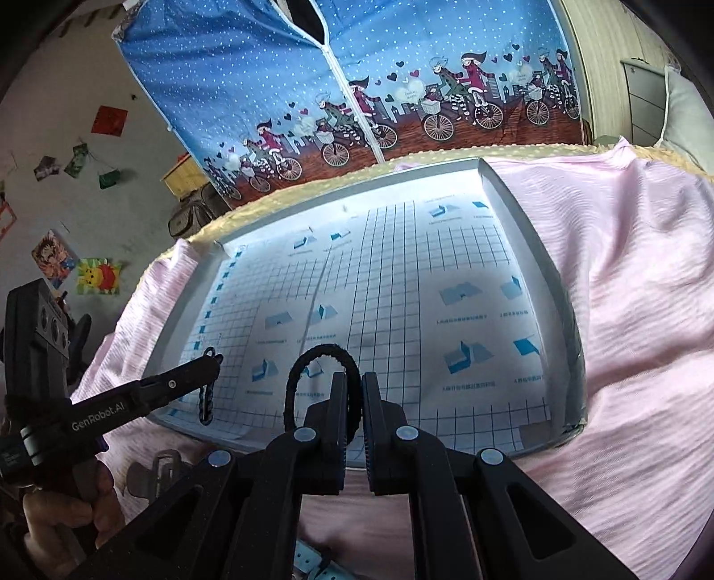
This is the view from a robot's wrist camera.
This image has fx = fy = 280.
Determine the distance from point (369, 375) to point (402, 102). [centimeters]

85.4

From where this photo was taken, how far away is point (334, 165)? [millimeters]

884

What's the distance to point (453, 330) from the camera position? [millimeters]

159

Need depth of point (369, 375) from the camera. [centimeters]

11.5

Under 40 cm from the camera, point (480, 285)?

yep

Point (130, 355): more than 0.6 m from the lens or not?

nope

